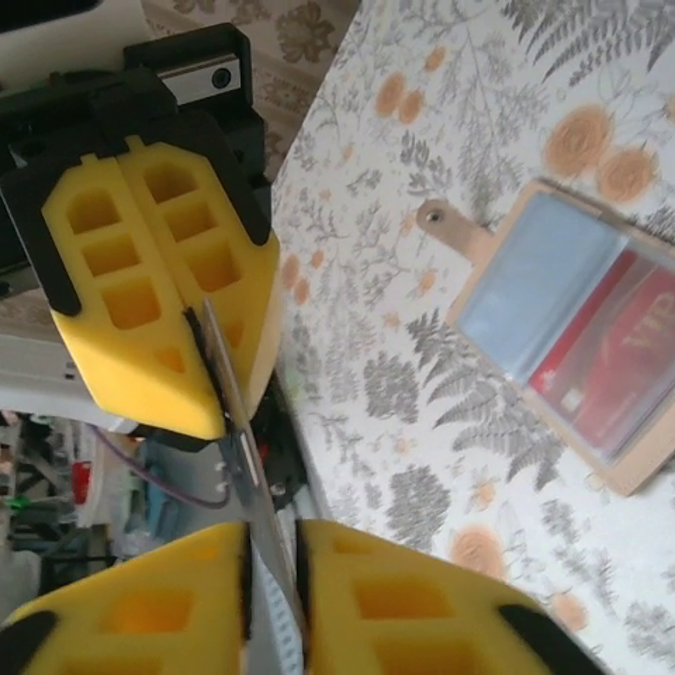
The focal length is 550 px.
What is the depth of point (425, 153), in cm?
43.1
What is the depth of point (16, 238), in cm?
15.2
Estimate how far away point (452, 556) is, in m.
0.34
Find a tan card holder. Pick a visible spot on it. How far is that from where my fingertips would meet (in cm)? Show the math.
Where the fingertips would meet: at (274, 546), depth ≈ 9.3 cm
Tan card holder: at (651, 447), depth ≈ 24.2 cm
Ahead = object depth - fingertip depth = 24.2 - 9.3 = 14.9 cm
Right of the fingertips ≈ 17.0 cm
Down from the fingertips ≈ 1.4 cm
Straight-line distance = sqrt(ahead^2 + right^2 + down^2) = sqrt(14.9^2 + 17.0^2 + 1.4^2) = 22.6 cm
